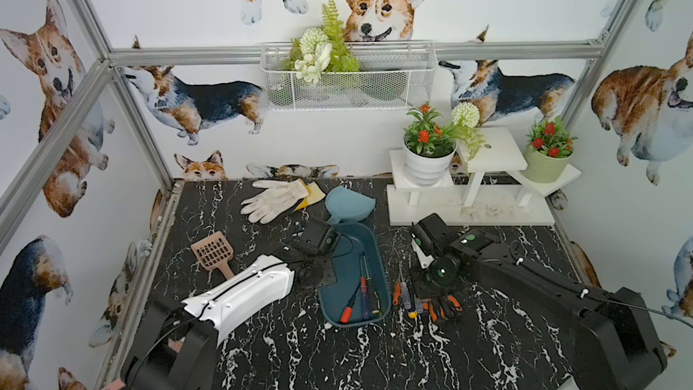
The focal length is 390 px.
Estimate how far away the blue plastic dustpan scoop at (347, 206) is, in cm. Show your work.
Edge pixels: (325, 197), (369, 215)
Physical size ≈ 14.5 cm
Size in pixels = √((369 - 325)² + (215 - 197)²) = 48 px
Depth = focal length × physical size / size in pixels = 390 × 14.5 / 48 = 117.8 cm
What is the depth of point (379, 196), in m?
1.20
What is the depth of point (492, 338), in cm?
91.0
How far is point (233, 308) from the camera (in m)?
0.51
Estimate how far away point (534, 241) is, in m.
1.09
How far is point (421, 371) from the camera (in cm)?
86.2
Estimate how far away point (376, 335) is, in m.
0.92
